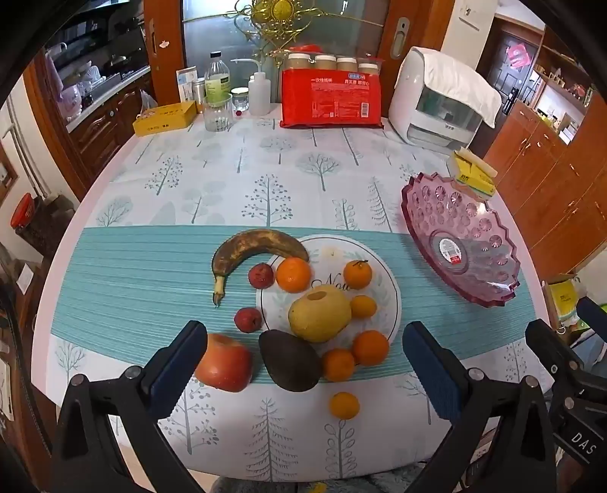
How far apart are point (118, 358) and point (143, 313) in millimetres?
82

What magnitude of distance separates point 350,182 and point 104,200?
536 millimetres

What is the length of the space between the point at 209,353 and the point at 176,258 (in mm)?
177

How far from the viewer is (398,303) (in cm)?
31.5

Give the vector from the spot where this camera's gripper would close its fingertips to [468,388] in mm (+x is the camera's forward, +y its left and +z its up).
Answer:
(-74, -58, -11)

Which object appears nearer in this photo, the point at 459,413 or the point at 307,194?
the point at 459,413

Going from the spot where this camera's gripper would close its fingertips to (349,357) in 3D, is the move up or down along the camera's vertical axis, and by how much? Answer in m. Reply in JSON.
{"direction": "down", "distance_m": 0.078}

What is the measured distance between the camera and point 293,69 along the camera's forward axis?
41.2 cm

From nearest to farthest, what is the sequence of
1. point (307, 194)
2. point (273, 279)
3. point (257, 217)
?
point (273, 279), point (257, 217), point (307, 194)

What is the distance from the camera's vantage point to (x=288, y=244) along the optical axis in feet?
1.042

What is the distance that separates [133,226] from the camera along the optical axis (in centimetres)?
33.8

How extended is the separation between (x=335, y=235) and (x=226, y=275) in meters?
0.179

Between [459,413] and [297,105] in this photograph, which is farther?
[297,105]

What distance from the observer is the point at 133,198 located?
1.221 ft

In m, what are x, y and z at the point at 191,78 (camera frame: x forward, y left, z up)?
(0.502, 0.342, 0.554)

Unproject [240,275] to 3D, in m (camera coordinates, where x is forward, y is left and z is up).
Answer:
(0.315, 0.086, -0.025)

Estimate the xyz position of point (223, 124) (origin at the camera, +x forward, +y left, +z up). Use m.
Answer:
(0.496, 0.198, 0.333)

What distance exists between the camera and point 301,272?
0.949 feet

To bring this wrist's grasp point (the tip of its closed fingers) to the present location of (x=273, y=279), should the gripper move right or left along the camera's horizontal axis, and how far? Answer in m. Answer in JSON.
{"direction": "left", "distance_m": 0.038}

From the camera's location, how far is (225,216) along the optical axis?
366 mm

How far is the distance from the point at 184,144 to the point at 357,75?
471 mm

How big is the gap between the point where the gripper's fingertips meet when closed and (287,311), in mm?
170

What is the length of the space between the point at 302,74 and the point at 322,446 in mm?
686

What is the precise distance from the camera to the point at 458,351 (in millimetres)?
278

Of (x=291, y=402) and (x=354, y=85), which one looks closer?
(x=291, y=402)

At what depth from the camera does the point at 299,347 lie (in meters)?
0.231

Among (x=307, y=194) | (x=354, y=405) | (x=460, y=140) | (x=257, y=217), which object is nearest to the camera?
(x=354, y=405)
